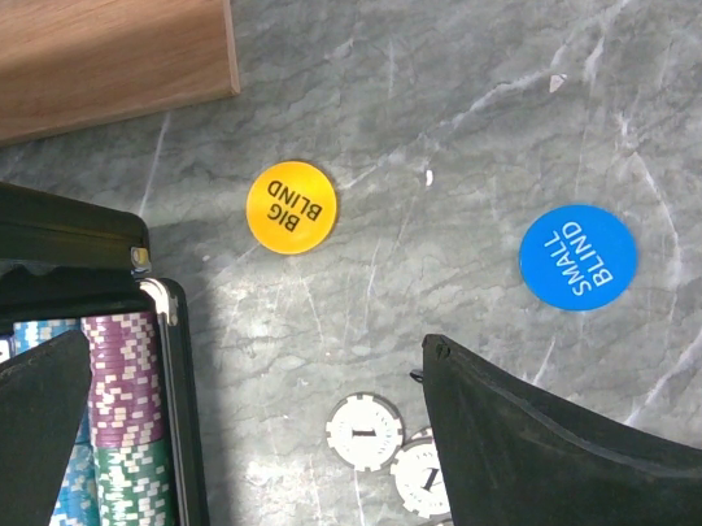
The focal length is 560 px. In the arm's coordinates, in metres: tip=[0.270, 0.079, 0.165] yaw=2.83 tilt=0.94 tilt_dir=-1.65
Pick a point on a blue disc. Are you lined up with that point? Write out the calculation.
Blue disc: at (579, 259)
Going straight down, the gripper lands at: (358, 318)
Gap right in the image ~ 0.106 m
Gap up in the image ~ 0.029 m
Image right, in the arm's axes = (cos(yaw), sin(yaw)) = (cos(2.83), sin(2.83)) = (-0.952, 0.307)
Image up, in the arm's axes = (-sin(yaw), cos(yaw)) = (-0.307, -0.952)
Move = gap right * image right + gap up * image up = 0.106 * (-0.952, 0.307) + 0.029 * (-0.307, -0.952) = (-0.110, 0.005) m
New position = tip + move = (0.270, 0.079) + (-0.110, 0.005) = (0.160, 0.084) m
Distance to move = sqrt((-0.110)**2 + 0.005**2) = 0.110 m
Lined up (within 0.02 m)? 0.110 >= 0.02, so no
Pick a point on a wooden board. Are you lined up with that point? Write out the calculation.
Wooden board: at (101, 47)
Going straight down, the gripper lands at: (358, 318)
Gap right in the image ~ -0.145 m
Gap up in the image ~ 0.158 m
Image right, in the arm's axes = (cos(yaw), sin(yaw)) = (cos(2.83), sin(2.83)) = (-0.952, 0.307)
Image up, in the arm's axes = (-sin(yaw), cos(yaw)) = (-0.307, -0.952)
Move = gap right * image right + gap up * image up = -0.145 * (-0.952, 0.307) + 0.158 * (-0.307, -0.952) = (0.090, -0.195) m
New position = tip + move = (0.270, 0.079) + (0.090, -0.195) = (0.360, -0.116) m
Distance to move = sqrt(0.090**2 + (-0.195)**2) = 0.215 m
Lined up (within 0.02 m)? 0.215 >= 0.02, so no
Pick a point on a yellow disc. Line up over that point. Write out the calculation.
Yellow disc: at (293, 198)
Going straight down, the gripper lands at: (358, 318)
Gap right in the image ~ -0.032 m
Gap up in the image ~ 0.064 m
Image right, in the arm's axes = (cos(yaw), sin(yaw)) = (cos(2.83), sin(2.83)) = (-0.952, 0.307)
Image up, in the arm's axes = (-sin(yaw), cos(yaw)) = (-0.307, -0.952)
Move = gap right * image right + gap up * image up = -0.032 * (-0.952, 0.307) + 0.064 * (-0.307, -0.952) = (0.011, -0.071) m
New position = tip + move = (0.270, 0.079) + (0.011, -0.071) = (0.281, 0.008) m
Distance to move = sqrt(0.011**2 + (-0.071)**2) = 0.072 m
Lined up already (within 0.02 m)? 0.072 >= 0.02, so no
